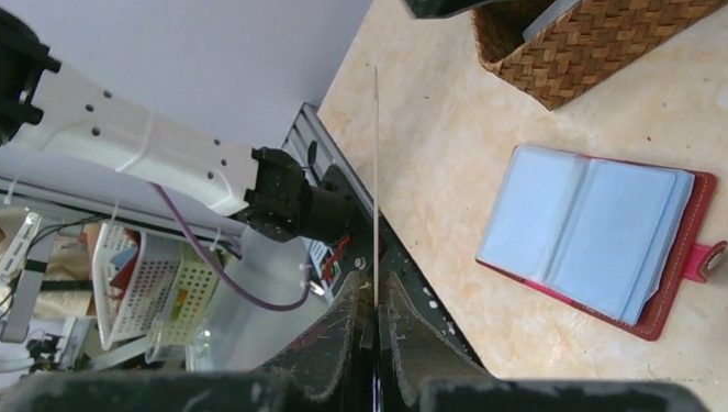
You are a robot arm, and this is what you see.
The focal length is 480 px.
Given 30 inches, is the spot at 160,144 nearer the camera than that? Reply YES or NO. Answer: YES
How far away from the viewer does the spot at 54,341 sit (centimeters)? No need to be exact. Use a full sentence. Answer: The estimated depth of the spot at 54,341 from the camera is 341 centimeters.
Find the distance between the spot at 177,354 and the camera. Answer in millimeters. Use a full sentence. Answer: The z-distance from the camera to the spot at 177,354 is 902 millimeters.
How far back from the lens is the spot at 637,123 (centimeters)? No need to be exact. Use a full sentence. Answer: From the lens, the spot at 637,123 is about 31 centimeters away.
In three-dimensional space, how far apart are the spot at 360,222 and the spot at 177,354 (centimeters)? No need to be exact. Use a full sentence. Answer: The vector from the spot at 360,222 to the spot at 177,354 has a length of 55 centimeters.
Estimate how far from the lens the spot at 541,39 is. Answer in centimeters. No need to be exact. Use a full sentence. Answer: The distance between the lens and the spot at 541,39 is 30 centimeters.
